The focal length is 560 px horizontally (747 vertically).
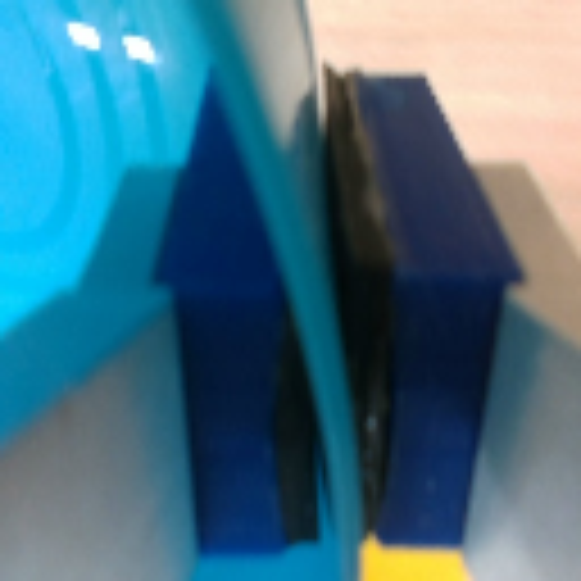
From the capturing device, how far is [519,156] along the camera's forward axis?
190 millimetres

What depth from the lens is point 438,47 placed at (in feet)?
0.565

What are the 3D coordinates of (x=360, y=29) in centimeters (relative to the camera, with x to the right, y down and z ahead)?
(2.1, -5.8, 16.9)

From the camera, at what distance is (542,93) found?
0.180m

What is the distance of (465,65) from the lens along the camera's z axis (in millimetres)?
175

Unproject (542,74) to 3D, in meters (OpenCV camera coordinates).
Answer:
(0.079, -0.050, 0.178)

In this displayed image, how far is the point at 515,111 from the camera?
7.20 inches

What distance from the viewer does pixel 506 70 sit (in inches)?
6.95

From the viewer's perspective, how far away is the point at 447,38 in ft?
0.560

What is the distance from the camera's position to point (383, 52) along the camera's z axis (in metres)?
0.172

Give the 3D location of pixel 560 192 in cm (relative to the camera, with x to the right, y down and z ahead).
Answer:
(9.4, -2.5, 19.8)

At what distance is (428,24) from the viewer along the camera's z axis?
6.64 inches
